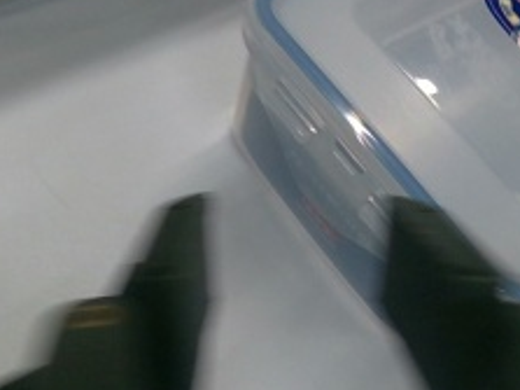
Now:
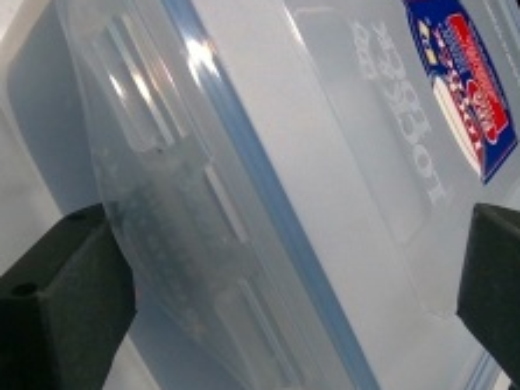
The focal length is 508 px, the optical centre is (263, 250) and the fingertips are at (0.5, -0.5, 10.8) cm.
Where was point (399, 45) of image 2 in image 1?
[477, 23]
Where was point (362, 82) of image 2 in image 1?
[442, 63]
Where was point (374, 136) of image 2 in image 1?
[458, 95]
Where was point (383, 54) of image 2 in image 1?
[460, 37]
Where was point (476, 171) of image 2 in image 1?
out of view
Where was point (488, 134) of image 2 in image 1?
out of view
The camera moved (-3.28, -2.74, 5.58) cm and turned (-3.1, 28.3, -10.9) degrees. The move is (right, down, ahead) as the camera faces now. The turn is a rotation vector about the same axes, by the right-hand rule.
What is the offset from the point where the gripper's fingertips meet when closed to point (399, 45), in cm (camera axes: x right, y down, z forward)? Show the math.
In image 1: (477, 23)
Lens distortion: small
With the camera's turn undone = (477, 23) rotated by (3.1, -28.3, 10.9) degrees = (256, 31)
Parallax in x = 256 − 399 = -143 px
Pixels from centre = 256 − 263 = -7 px
Depth = (focal length × move right − pixels from centre × move ahead) ÷ parallax = (508 × (-3.28) − (-7) × 5.58) ÷ (-143) = (-1666.24 − (-39.06)) ÷ (-143) = -1627.18 ÷ (-143) = 11.4 cm
Right of the camera = (x − centre x) × depth ÷ focal length = (399 − 263) × 11.4 ÷ 508 = 3.1 cm
Down from the camera = (y − centre y) × depth ÷ focal length = (45 − 250) × 11.4 ÷ 508 = -4.6 cm
From the fingertips = (right, down, depth) − fingertips = (3.1, -4.6, 11.4) − (0.5, -0.5, 10.8) = (2.6, -4.1, 0.6) cm
Between the fingers? no
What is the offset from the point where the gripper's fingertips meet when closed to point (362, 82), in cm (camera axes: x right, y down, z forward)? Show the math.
In image 1: (442, 63)
Lens distortion: small
With the camera's turn undone = (442, 63) rotated by (3.1, -28.3, 10.9) degrees = (219, 56)
Parallax in x = 219 − 362 = -143 px
Pixels from centre = 219 − 263 = -44 px
Depth = (focal length × move right − pixels from centre × move ahead) ÷ parallax = (508 × (-3.28) − (-44) × 5.58) ÷ (-143) = (-1666.24 − (-245.52)) ÷ (-143) = -1420.72 ÷ (-143) = 9.9 cm
Right of the camera = (x − centre x) × depth ÷ focal length = (362 − 263) × 9.9 ÷ 508 = 1.9 cm
Down from the camera = (y − centre y) × depth ÷ focal length = (82 − 250) × 9.9 ÷ 508 = -3.3 cm
From the fingertips = (right, down, depth) − fingertips = (1.9, -3.3, 9.9) − (0.5, -0.5, 10.8) = (1.4, -2.8, -0.9) cm
Between the fingers? no
